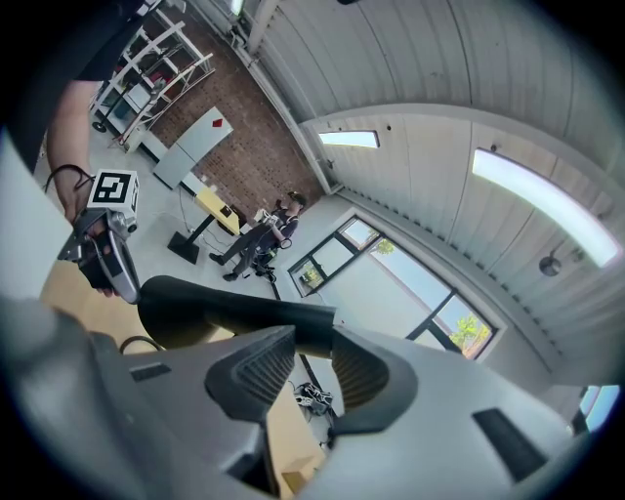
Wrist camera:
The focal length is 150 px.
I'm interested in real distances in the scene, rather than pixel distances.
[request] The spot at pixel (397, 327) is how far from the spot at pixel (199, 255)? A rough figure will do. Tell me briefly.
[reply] About 10 ft apart.
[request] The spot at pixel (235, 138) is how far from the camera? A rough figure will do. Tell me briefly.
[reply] The spot at pixel (235, 138) sits about 8 ft away.
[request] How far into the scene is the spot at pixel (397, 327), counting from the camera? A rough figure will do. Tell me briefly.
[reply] That's 6 ft.
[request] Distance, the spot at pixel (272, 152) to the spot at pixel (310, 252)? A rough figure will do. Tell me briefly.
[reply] About 8 ft apart.
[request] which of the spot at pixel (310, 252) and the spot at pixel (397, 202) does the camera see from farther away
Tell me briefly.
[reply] That would be the spot at pixel (310, 252).
